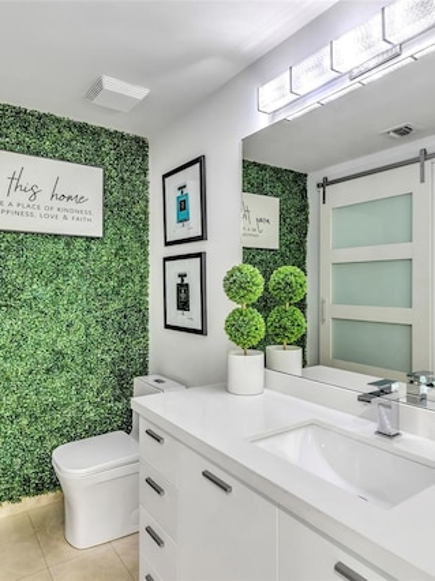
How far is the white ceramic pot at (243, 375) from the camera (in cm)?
173.1
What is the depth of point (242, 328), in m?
1.731
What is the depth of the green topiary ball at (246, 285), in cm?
175.0
